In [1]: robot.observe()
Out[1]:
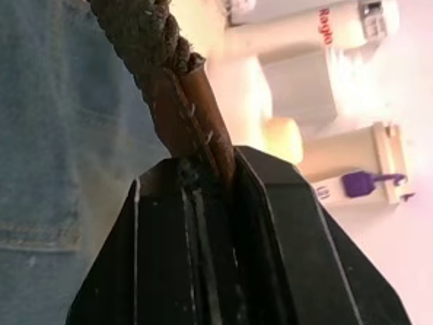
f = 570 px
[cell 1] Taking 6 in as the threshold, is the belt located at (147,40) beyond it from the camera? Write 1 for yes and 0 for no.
0
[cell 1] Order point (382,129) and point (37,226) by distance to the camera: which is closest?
point (37,226)
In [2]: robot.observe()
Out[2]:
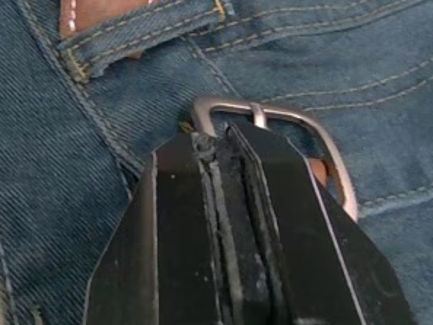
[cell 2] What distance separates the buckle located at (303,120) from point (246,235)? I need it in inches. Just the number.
3.4
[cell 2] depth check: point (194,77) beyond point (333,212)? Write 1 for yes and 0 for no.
1
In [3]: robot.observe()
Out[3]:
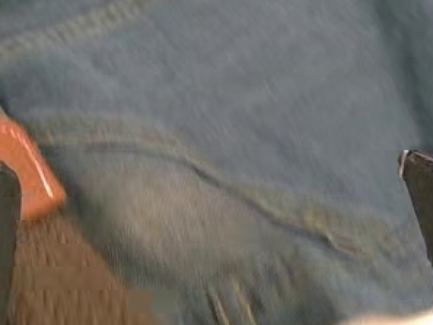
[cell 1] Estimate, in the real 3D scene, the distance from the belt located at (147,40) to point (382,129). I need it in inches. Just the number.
23.3
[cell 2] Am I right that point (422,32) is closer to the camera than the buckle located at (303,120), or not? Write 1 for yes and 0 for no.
0
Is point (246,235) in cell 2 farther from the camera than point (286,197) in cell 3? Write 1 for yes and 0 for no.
0
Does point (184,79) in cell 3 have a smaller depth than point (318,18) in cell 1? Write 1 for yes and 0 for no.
1
